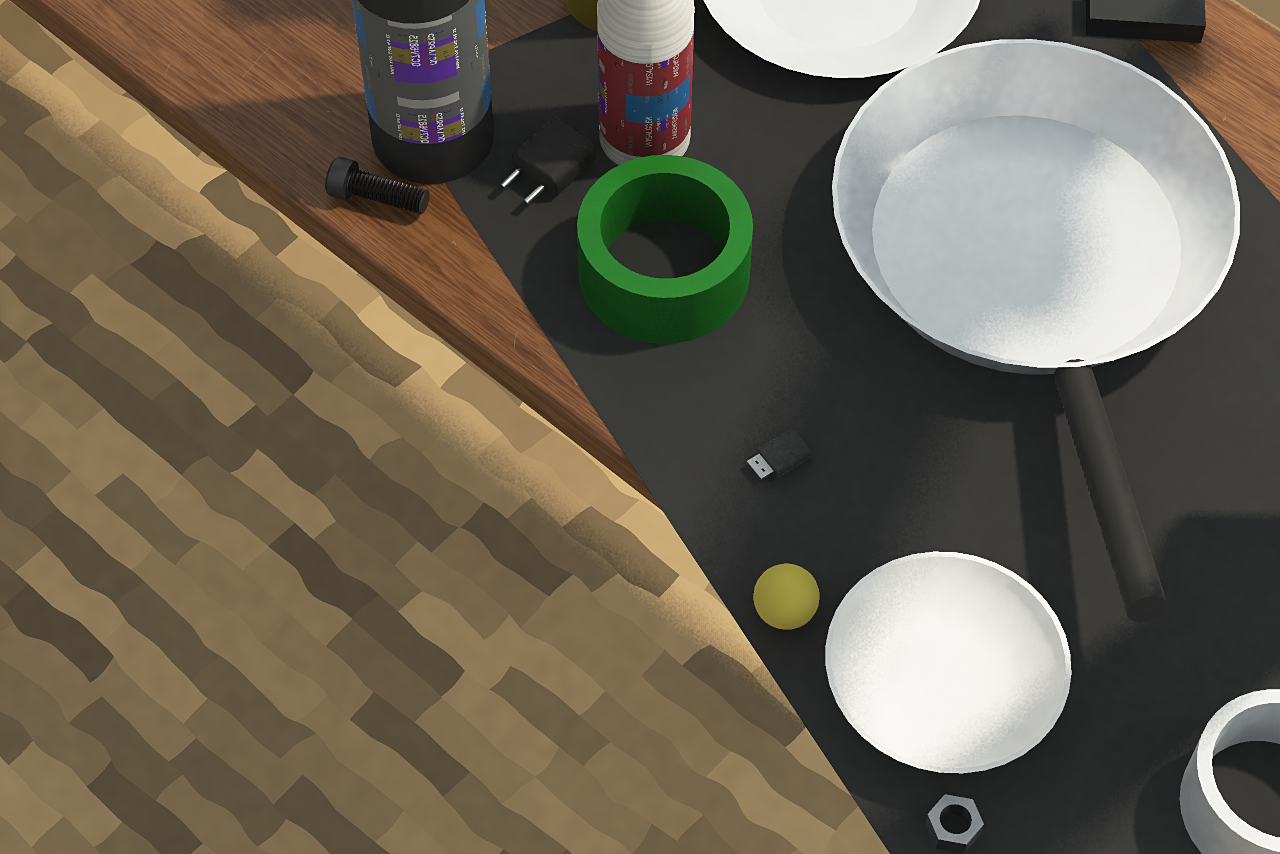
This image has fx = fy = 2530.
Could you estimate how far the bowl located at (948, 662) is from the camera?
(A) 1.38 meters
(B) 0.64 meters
(A) 1.38 meters
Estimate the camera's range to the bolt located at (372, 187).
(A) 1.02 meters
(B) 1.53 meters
(B) 1.53 meters
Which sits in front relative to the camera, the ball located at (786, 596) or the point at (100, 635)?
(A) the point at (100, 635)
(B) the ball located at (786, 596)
(B) the ball located at (786, 596)
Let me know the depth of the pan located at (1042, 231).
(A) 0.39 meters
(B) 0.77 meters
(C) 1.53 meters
(C) 1.53 meters
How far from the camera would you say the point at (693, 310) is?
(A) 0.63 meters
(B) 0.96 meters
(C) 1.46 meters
(C) 1.46 meters
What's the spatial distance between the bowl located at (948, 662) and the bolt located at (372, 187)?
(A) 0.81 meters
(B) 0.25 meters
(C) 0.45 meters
(C) 0.45 meters
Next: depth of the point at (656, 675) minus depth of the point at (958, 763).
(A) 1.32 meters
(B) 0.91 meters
(B) 0.91 meters
